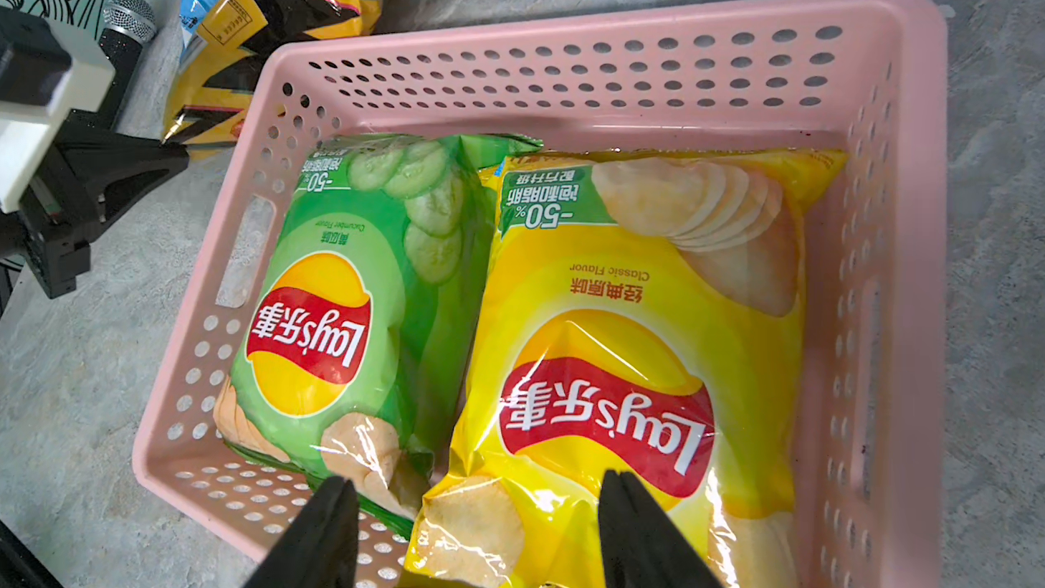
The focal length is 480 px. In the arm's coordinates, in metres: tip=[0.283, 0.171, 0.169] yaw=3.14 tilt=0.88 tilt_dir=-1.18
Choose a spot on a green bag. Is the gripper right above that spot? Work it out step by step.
Green bag: at (356, 305)
Going straight down, the gripper lands at: (583, 454)
Gap right in the image ~ -0.109 m
Gap up in the image ~ 0.060 m
Image right, in the arm's axes = (cos(yaw), sin(yaw)) = (cos(3.14), sin(3.14)) = (-1.000, 0.002)
Image up, in the arm's axes = (-sin(yaw), cos(yaw)) = (-0.002, -1.000)
Move = gap right * image right + gap up * image up = -0.109 * (-1.000, 0.002) + 0.060 * (-0.002, -1.000) = (0.109, -0.060) m
Target = tip + move = (0.283, 0.171) + (0.109, -0.060) = (0.392, 0.111) m
Length of the move = sqrt(0.109**2 + (-0.060)**2) = 0.124 m
Lined up (within 0.02 m)? 0.124 >= 0.02, so no
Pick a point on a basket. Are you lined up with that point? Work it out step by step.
Basket: at (628, 30)
Going straight down, the gripper lands at: (583, 454)
Gap right in the image ~ 0.034 m
Gap up in the image ~ 0.168 m
Image right, in the arm's axes = (cos(yaw), sin(yaw)) = (cos(3.14), sin(3.14)) = (-1.000, 0.002)
Image up, in the arm's axes = (-sin(yaw), cos(yaw)) = (-0.002, -1.000)
Move = gap right * image right + gap up * image up = 0.034 * (-1.000, 0.002) + 0.168 * (-0.002, -1.000) = (-0.034, -0.168) m
Target = tip + move = (0.283, 0.171) + (-0.034, -0.168) = (0.249, 0.003) m
Length of the move = sqrt((-0.034)**2 + (-0.168)**2) = 0.171 m
Lined up (within 0.02 m)? 0.171 >= 0.02, so no
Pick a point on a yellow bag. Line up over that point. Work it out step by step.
Yellow bag: at (646, 336)
Going straight down, the gripper lands at: (583, 454)
Gap right in the image ~ 0.027 m
Gap up in the image ~ 0.039 m
Image right, in the arm's axes = (cos(yaw), sin(yaw)) = (cos(3.14), sin(3.14)) = (-1.000, 0.002)
Image up, in the arm's axes = (-sin(yaw), cos(yaw)) = (-0.002, -1.000)
Move = gap right * image right + gap up * image up = 0.027 * (-1.000, 0.002) + 0.039 * (-0.002, -1.000) = (-0.027, -0.039) m
Target = tip + move = (0.283, 0.171) + (-0.027, -0.039) = (0.256, 0.132) m
Length of the move = sqrt((-0.027)**2 + (-0.039)**2) = 0.047 m
Lined up before moving (within 0.02 m)? 0.047 >= 0.02, so no
